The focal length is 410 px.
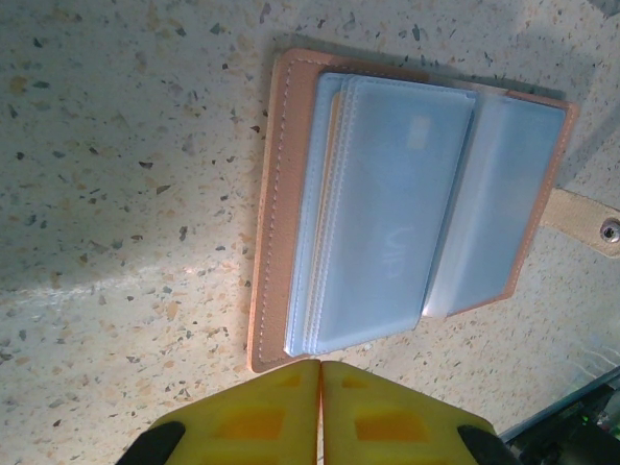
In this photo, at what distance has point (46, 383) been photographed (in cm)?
11.0

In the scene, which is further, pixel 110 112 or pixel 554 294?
pixel 554 294

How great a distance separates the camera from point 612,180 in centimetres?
25.9

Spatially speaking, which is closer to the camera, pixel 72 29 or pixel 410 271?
pixel 72 29

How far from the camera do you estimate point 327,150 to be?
11.9 centimetres

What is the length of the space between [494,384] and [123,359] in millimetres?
254

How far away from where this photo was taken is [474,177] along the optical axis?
0.162 m

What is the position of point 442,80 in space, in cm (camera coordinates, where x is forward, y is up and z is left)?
(14.2, 5.4, -4.7)

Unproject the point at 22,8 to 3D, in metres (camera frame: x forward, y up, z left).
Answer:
(0.079, 0.044, 0.056)

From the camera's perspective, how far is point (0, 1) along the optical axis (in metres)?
0.077

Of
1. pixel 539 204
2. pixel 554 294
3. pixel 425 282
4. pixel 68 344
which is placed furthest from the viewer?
pixel 554 294

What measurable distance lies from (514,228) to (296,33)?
5.57 inches

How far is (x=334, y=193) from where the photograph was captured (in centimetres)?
12.4

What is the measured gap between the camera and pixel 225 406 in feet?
0.228

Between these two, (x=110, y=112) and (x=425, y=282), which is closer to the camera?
(x=110, y=112)

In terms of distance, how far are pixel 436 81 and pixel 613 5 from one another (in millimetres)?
117

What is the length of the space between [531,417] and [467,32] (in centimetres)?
35.2

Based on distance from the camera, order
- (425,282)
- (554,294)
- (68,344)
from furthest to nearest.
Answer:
(554,294)
(425,282)
(68,344)

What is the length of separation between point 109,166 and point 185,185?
0.019 meters

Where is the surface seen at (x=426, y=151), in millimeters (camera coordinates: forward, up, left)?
(137, 27, -39)

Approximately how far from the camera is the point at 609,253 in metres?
0.185

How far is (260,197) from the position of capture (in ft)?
0.404

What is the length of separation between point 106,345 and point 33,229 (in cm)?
3.9
